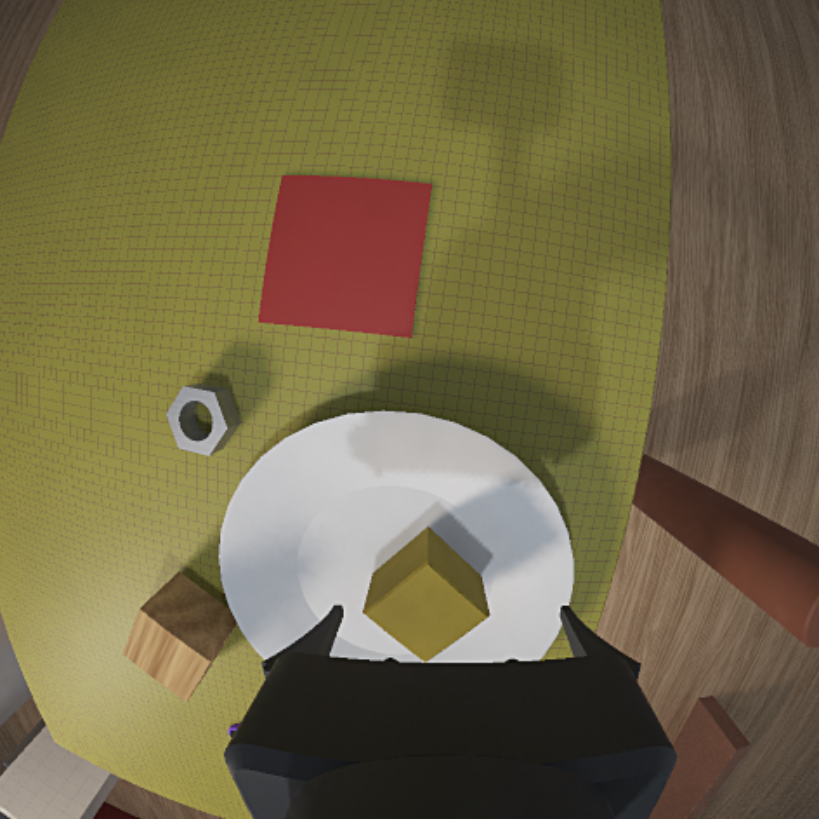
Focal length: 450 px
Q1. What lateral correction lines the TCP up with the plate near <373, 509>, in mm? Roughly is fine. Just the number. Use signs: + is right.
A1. -47

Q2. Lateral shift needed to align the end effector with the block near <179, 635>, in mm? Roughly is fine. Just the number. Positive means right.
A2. -170

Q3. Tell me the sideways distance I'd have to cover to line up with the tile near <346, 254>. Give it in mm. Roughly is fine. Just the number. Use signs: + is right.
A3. -62

